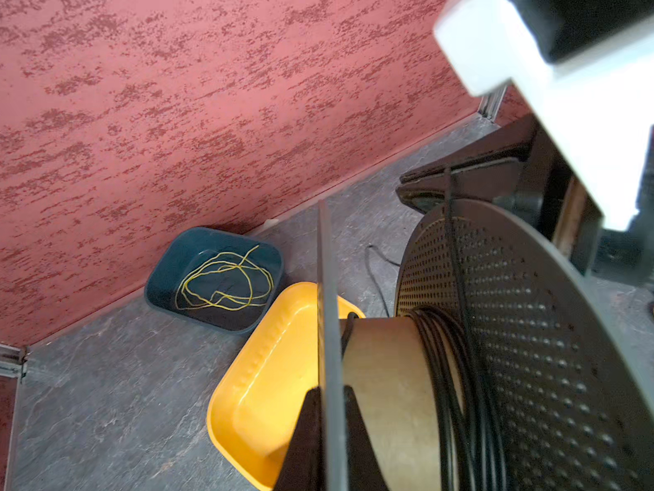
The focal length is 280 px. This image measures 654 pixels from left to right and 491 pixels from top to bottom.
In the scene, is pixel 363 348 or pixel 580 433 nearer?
pixel 580 433

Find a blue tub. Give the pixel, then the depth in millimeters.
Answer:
(162, 277), 532 millimeters

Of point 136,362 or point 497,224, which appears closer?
point 497,224

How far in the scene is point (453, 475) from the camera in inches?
3.78

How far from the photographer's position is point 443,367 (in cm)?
11.1

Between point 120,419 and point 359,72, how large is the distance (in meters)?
0.68

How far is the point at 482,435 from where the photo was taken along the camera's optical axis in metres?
0.10

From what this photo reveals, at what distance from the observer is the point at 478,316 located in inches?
4.55

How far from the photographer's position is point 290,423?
0.42 metres

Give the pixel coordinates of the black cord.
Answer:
(472,427)

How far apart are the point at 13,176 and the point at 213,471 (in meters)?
0.46

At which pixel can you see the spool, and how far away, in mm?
(386,385), 108 mm

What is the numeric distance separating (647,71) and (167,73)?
0.45m

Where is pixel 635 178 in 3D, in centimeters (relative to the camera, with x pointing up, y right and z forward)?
(1.9, 9.1, 8.2)

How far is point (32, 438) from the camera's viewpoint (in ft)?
1.53

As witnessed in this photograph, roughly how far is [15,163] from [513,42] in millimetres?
535

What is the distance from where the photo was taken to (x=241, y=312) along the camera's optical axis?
0.51 metres

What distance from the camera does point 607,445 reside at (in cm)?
6.4

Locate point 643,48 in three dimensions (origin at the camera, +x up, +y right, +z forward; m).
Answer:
(0.041, 0.070, 0.061)

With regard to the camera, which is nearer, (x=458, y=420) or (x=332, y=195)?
(x=458, y=420)
